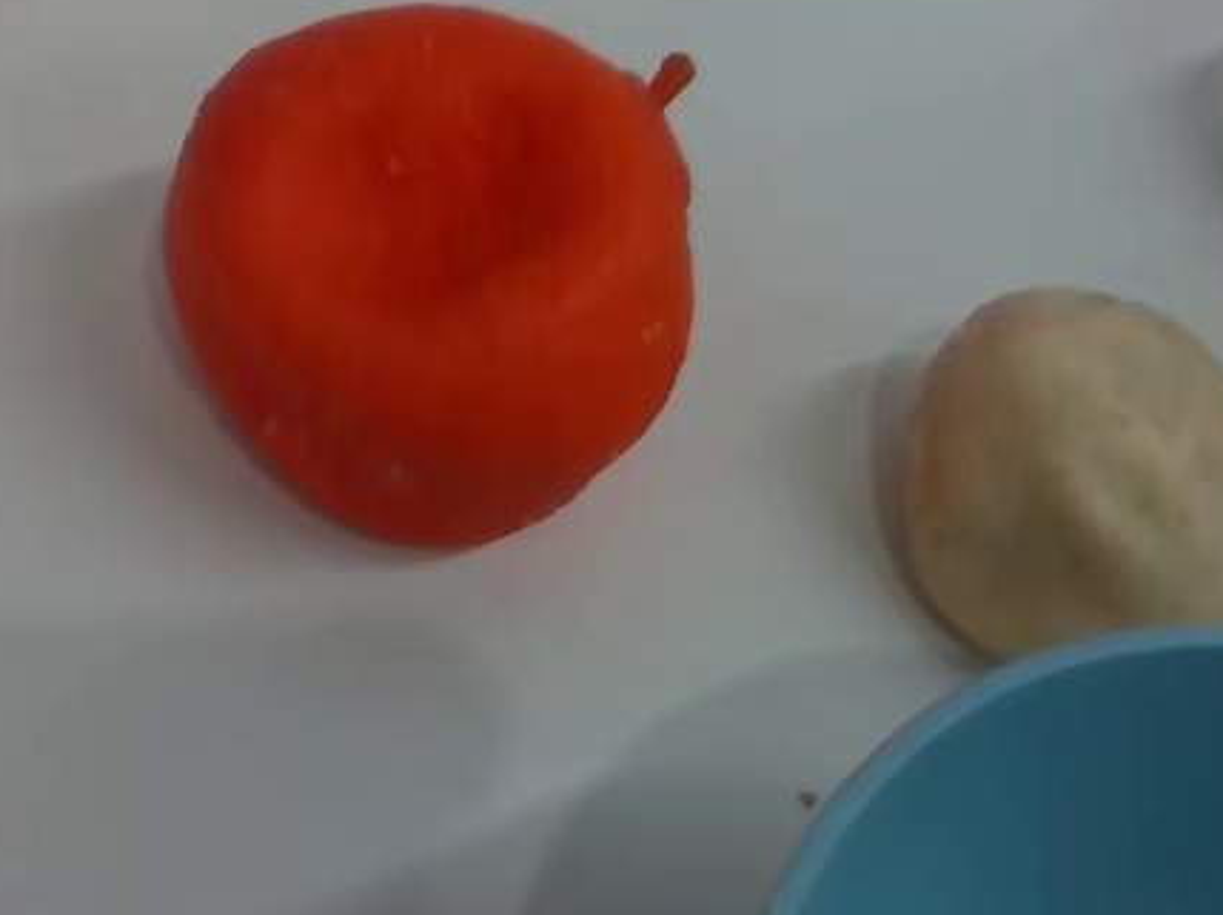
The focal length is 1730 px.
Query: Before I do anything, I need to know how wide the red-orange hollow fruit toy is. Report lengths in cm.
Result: roughly 7.8 cm
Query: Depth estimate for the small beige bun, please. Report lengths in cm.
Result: roughly 26.7 cm
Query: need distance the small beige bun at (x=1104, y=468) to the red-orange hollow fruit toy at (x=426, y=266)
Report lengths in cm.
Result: roughly 10.9 cm
